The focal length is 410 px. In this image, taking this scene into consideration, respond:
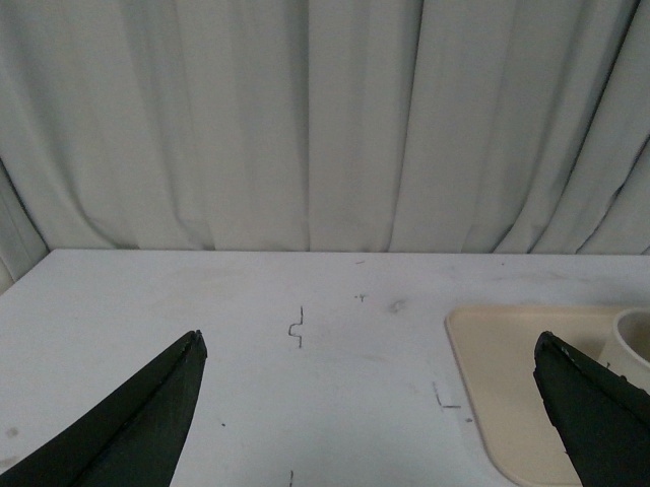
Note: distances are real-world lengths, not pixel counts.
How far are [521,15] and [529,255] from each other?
0.343m

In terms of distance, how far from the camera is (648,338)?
38.6cm

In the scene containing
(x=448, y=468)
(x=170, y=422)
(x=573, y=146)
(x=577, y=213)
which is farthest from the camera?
(x=577, y=213)

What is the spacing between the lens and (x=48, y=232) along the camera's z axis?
1.961 feet

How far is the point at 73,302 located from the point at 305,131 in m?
0.365

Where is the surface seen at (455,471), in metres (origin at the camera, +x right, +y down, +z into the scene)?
(0.106, 0.180, 0.327)

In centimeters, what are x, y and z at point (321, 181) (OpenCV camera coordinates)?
(-0.4, -8.9, 52.9)

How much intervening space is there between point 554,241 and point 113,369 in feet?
1.990

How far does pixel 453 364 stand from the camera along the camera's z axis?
1.404ft

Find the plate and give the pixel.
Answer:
(508, 386)

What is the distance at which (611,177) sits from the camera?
52.1cm

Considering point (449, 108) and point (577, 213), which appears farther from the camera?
point (577, 213)

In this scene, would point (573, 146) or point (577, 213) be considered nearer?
point (573, 146)

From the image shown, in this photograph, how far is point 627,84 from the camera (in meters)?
0.450

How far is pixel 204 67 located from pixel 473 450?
0.465m

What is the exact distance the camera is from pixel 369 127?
1.591 ft

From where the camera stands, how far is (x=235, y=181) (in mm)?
529

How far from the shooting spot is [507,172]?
531 millimetres
